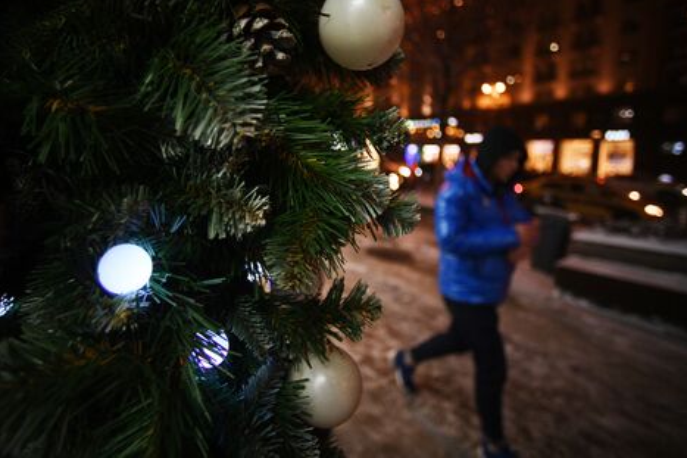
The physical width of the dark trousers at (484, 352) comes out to 0.5 meters.
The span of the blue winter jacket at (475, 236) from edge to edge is 0.5 meters.
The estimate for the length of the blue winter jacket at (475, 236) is 0.7 meters.
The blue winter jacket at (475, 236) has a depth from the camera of 2.5 meters.
